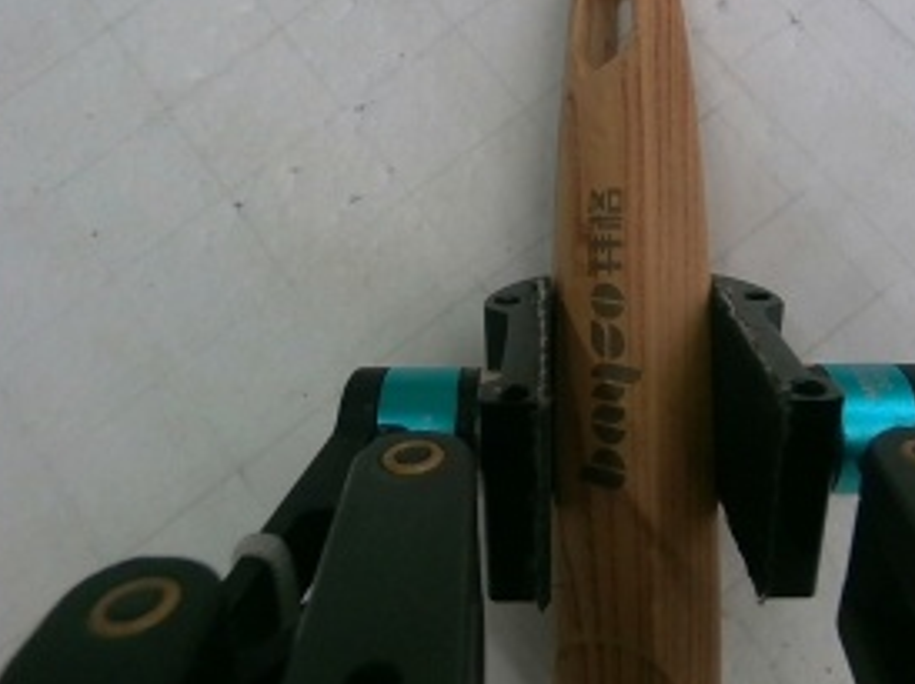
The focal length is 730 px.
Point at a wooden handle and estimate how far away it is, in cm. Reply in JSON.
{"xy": [636, 505], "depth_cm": 7.8}
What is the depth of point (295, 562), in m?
0.069
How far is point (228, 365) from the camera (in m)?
0.115
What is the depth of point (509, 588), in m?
0.076
